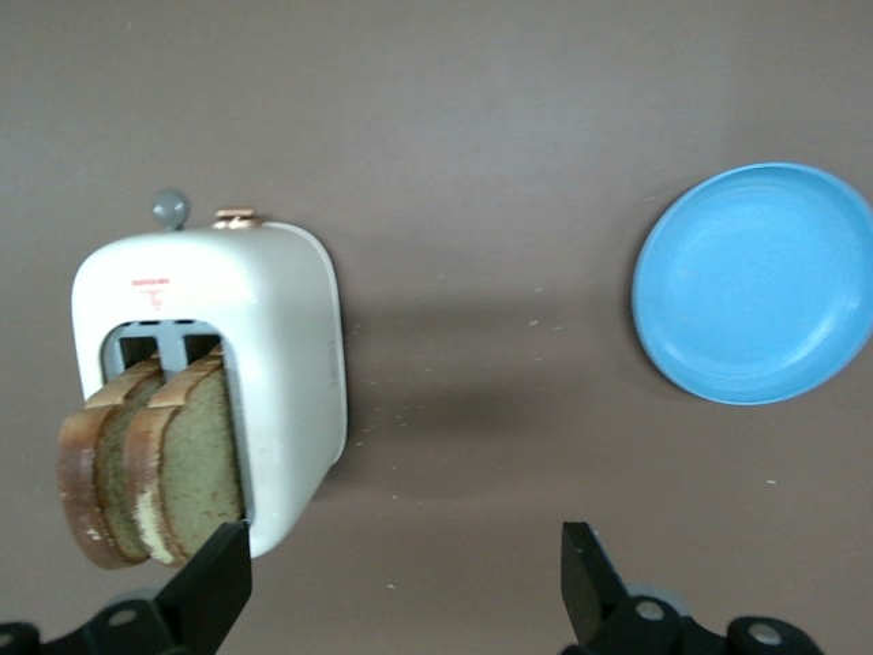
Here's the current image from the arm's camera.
* **the bread slice at [92, 430] from gripper fingertips:** 0.204 metres
* **fingertips to the toaster:** 0.202 metres
* **the blue plate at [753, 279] along-axis offset from the gripper tips:** 0.287 metres
